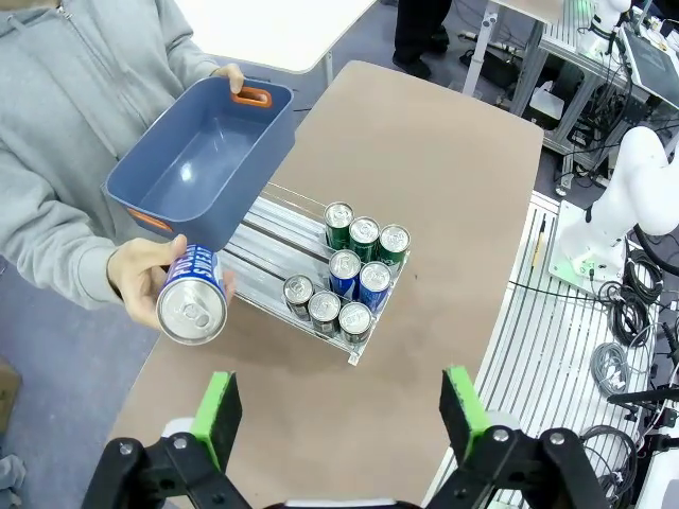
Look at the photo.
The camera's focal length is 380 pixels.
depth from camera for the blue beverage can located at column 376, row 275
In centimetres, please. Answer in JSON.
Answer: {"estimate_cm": 60.4}
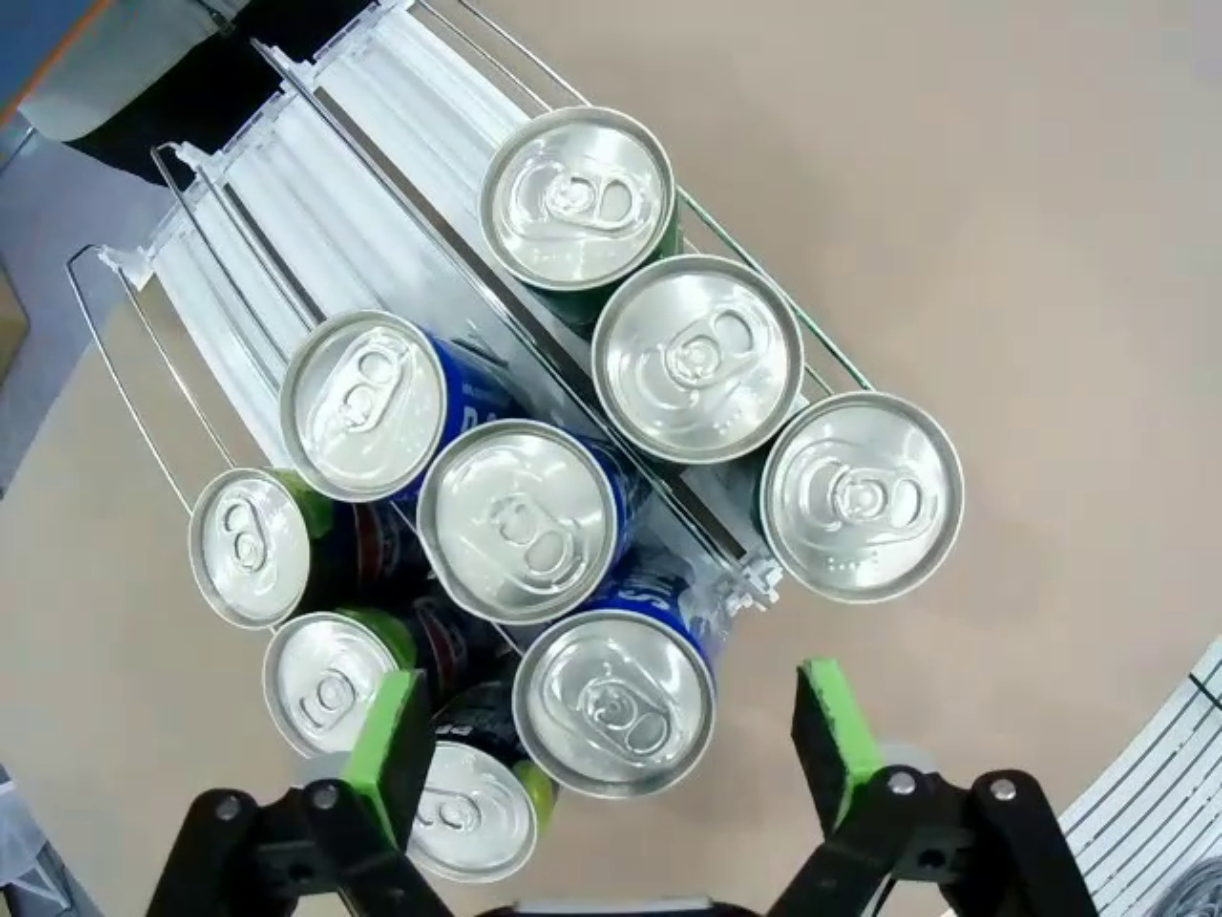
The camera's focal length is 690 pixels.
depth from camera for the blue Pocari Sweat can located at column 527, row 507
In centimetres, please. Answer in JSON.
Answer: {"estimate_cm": 16.9}
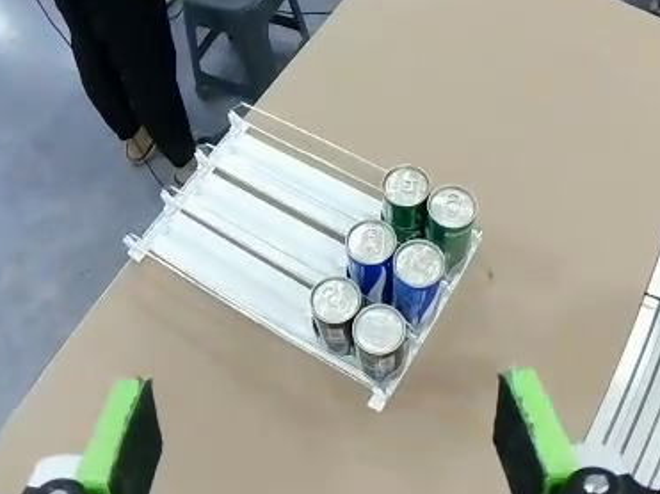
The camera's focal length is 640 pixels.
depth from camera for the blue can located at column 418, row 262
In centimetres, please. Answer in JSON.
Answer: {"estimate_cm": 62.3}
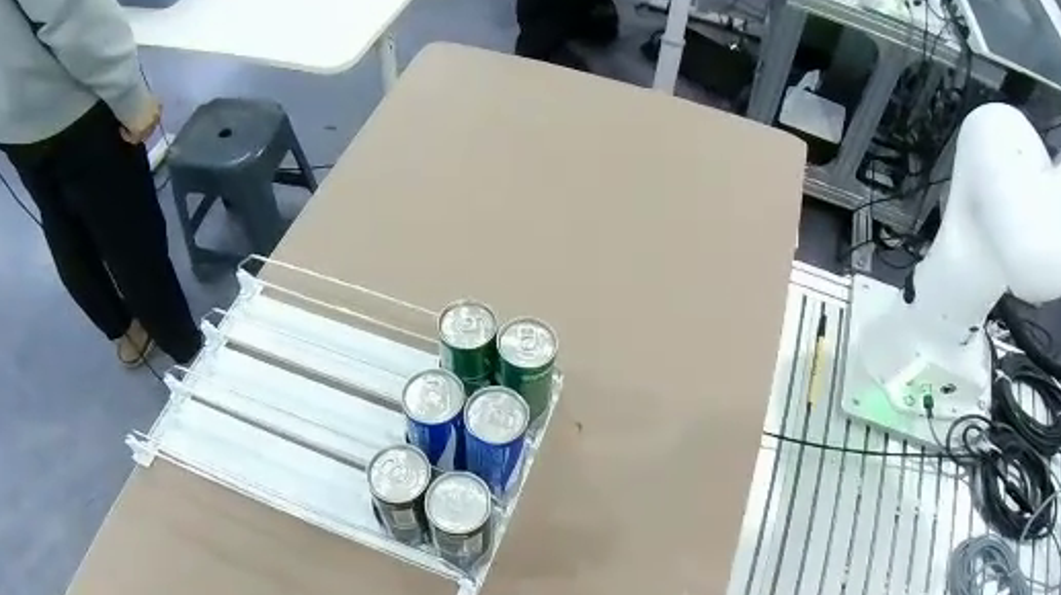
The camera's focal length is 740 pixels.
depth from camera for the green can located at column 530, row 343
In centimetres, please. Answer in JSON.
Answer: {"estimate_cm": 61.7}
